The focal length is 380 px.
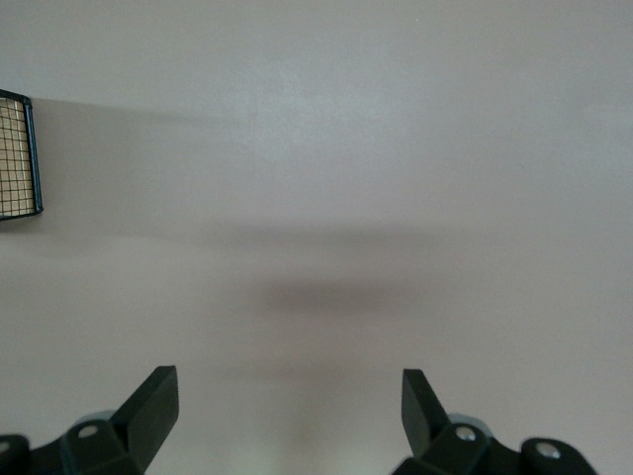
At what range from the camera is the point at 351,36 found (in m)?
0.500

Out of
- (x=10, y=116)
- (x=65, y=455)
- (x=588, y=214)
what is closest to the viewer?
(x=65, y=455)

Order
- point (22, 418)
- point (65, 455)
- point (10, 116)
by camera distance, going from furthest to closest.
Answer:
1. point (22, 418)
2. point (10, 116)
3. point (65, 455)

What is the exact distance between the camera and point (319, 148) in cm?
52.7

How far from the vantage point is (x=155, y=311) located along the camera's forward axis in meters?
0.569

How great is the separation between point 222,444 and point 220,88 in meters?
0.544

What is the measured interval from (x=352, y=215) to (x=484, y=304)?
0.790ft

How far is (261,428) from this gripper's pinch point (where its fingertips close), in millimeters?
513

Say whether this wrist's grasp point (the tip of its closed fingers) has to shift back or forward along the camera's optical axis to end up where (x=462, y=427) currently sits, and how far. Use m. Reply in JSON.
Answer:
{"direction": "back", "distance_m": 0.059}

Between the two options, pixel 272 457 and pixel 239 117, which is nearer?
pixel 239 117

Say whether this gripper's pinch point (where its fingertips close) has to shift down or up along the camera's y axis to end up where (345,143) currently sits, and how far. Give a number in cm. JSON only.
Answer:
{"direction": "up", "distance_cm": 19.0}

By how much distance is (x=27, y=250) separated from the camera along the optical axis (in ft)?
1.807

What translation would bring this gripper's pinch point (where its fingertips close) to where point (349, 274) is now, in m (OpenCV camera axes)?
(0.055, -0.008, 0.397)

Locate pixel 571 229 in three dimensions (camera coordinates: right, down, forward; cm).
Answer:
(36.6, -1.4, 55.1)

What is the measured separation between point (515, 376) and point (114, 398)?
0.630 m

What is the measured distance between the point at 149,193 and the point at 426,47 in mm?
427

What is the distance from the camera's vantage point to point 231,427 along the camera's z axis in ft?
1.991

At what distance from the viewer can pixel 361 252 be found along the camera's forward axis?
555mm

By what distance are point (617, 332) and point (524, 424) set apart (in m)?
0.202

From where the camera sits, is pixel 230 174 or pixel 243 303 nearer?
pixel 230 174

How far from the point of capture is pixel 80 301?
56.6 centimetres

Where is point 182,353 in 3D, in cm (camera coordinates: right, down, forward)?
(-20.9, 17.5, 58.2)

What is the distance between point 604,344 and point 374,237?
0.399 metres

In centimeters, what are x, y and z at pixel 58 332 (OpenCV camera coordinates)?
(-39.4, 14.2, 57.4)

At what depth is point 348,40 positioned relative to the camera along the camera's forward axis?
0.501 metres

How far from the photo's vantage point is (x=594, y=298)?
0.571 m
